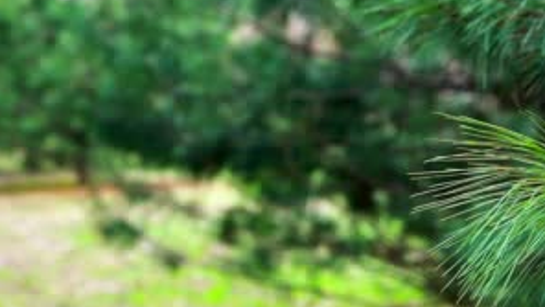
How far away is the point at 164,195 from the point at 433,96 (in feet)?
5.60

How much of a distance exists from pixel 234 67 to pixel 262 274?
109cm

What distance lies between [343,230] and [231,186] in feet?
2.14

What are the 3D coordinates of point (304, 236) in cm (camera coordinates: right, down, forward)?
(16, 40, 463)

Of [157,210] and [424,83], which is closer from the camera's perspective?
[424,83]

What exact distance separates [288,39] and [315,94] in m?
0.49

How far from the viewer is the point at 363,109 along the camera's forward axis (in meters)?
4.41

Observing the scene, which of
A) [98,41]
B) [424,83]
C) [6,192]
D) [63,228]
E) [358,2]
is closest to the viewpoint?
[358,2]

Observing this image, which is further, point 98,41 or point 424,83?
point 98,41

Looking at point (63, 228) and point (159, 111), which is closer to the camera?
point (159, 111)

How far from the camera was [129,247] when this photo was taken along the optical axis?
17.3 ft

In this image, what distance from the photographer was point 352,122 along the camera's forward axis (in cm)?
441

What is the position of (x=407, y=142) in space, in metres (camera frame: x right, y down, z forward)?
(0.59, -0.05, 4.19)

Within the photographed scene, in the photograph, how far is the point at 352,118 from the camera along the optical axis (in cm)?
441

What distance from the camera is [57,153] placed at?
296 inches

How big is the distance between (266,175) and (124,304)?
3.53 metres

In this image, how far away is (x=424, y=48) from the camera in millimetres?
2181

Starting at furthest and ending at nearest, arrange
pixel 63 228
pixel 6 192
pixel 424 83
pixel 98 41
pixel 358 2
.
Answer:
pixel 6 192
pixel 63 228
pixel 98 41
pixel 424 83
pixel 358 2

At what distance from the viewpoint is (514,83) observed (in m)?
2.45

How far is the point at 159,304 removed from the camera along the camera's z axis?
7715 millimetres

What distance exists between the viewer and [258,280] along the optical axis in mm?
4986

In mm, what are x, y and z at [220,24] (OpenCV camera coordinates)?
(-263, -648, 4861)

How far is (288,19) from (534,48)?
9.30 ft
